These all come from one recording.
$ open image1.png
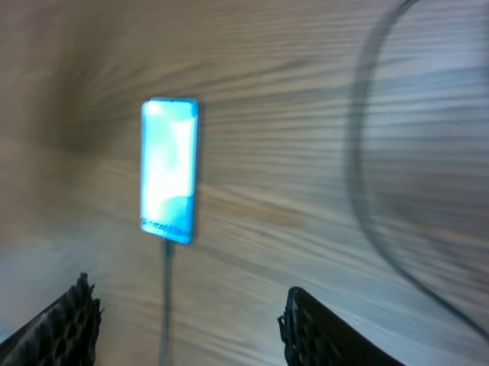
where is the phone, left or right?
Left.
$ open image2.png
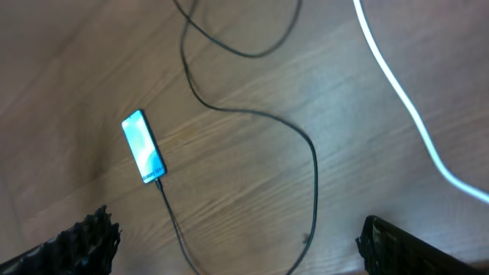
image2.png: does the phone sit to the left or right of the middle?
Left.
